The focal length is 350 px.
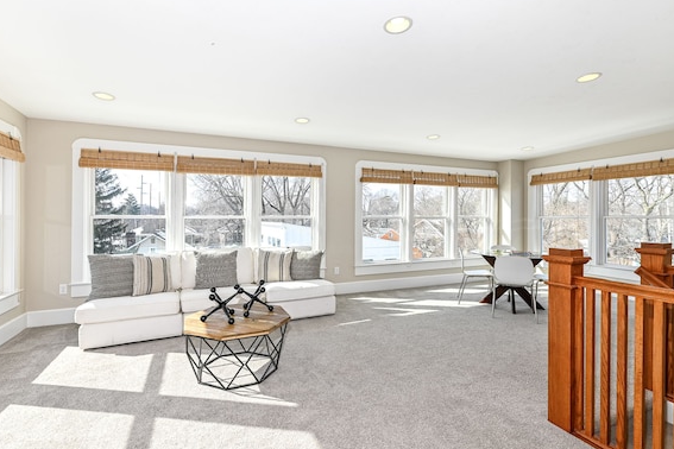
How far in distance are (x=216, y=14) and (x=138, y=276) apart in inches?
113

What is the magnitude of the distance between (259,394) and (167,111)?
299 cm

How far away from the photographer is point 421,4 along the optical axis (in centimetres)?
186

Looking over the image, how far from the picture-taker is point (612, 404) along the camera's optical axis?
249 centimetres

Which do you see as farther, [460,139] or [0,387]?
[460,139]

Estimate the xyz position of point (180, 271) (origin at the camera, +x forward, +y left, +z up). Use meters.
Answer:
(4.03, 1.84, -0.55)

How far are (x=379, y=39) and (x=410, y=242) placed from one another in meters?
4.38

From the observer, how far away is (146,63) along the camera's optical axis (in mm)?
2536

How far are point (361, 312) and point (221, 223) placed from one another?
226 cm

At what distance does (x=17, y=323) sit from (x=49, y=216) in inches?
46.8

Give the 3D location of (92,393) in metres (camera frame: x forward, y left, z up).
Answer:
(2.46, 1.75, -1.20)

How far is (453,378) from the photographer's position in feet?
9.15

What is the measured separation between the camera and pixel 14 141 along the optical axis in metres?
3.46

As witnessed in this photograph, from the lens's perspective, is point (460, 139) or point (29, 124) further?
point (460, 139)

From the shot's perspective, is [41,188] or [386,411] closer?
[386,411]

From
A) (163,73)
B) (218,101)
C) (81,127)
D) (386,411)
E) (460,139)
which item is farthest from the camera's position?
(460,139)

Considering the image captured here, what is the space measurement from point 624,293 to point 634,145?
4498mm

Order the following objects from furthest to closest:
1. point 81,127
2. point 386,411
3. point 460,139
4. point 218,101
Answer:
point 460,139, point 81,127, point 218,101, point 386,411

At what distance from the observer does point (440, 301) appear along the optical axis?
17.2 feet

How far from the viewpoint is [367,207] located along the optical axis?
5.90 m

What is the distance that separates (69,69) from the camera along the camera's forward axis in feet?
8.65

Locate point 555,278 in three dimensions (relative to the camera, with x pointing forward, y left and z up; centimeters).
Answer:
(217, -133, -33)

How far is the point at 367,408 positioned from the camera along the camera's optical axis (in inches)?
91.7
